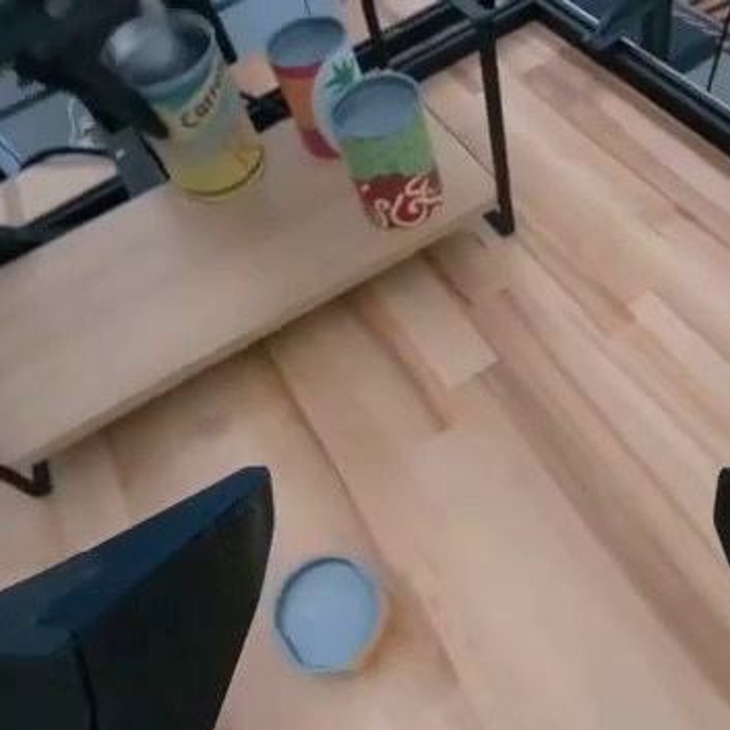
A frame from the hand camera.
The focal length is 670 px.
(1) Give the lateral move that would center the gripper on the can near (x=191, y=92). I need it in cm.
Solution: left 16 centimetres
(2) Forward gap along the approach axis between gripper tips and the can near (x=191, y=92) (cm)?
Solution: 33 centimetres
